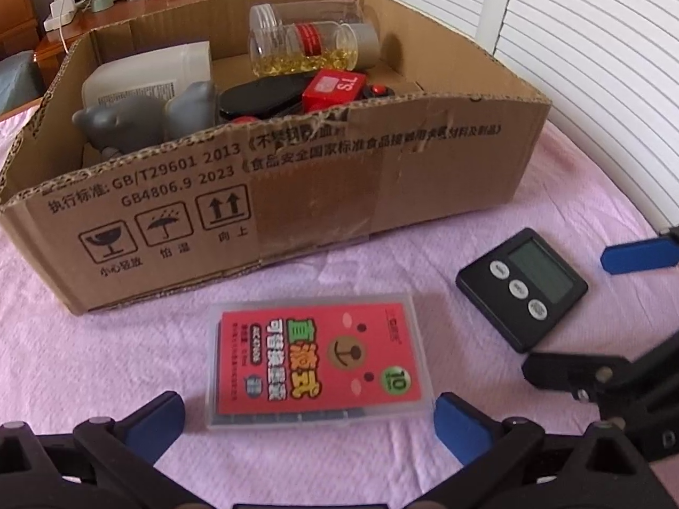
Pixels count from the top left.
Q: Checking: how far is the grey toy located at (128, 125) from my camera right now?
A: 16.0 cm.
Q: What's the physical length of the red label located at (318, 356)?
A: 7.8 cm.
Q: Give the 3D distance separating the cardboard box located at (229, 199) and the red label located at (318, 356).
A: 6.9 cm.
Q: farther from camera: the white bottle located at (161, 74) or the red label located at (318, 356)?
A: The white bottle.
